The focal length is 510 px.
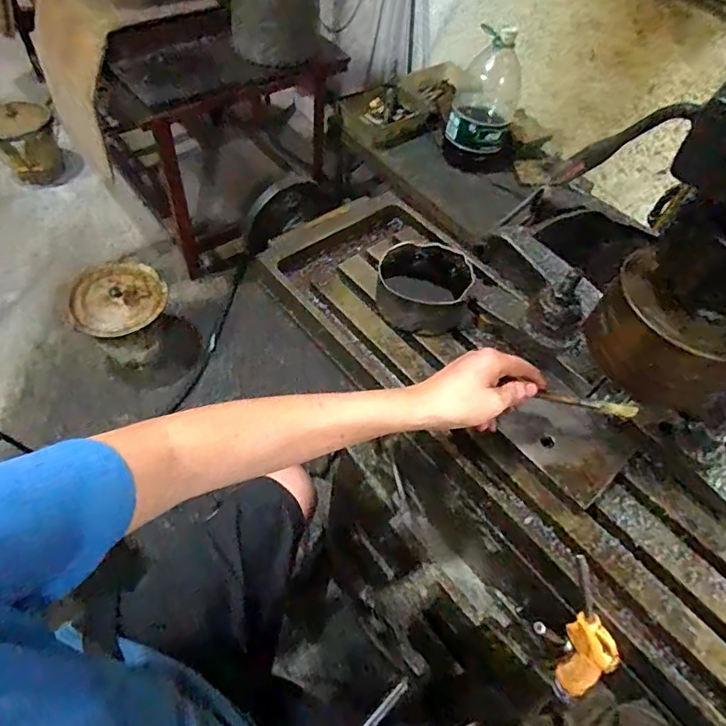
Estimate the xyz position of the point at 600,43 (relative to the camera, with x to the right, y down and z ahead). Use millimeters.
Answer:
(695, -942, 1485)

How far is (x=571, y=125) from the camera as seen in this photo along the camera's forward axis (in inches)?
64.51

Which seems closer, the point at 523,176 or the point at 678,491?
the point at 678,491

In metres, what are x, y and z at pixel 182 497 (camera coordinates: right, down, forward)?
(-0.136, 0.100, 0.388)

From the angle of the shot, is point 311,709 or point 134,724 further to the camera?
point 311,709

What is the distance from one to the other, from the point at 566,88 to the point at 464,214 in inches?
21.27

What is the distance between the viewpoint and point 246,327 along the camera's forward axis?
1.723 metres

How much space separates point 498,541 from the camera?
0.541m

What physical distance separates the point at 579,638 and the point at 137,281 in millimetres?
1321

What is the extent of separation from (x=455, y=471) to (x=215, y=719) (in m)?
0.318

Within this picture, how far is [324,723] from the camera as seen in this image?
0.574 metres

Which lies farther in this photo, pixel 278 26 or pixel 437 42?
pixel 437 42

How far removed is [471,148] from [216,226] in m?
0.919

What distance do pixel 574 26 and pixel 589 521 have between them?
160.8 centimetres

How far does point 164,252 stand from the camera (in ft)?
5.936

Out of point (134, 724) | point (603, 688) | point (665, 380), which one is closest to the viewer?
point (134, 724)

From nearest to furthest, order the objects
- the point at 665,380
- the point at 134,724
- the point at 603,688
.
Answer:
the point at 134,724 < the point at 665,380 < the point at 603,688

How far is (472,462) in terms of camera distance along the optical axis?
0.541 meters

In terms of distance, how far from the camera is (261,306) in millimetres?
1721

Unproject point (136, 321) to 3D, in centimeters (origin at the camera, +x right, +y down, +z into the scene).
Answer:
(-59.1, -10.9, 132.0)

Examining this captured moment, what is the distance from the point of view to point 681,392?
0.431m

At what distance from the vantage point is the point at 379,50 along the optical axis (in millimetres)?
2016

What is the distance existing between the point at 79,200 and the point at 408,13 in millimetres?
1422
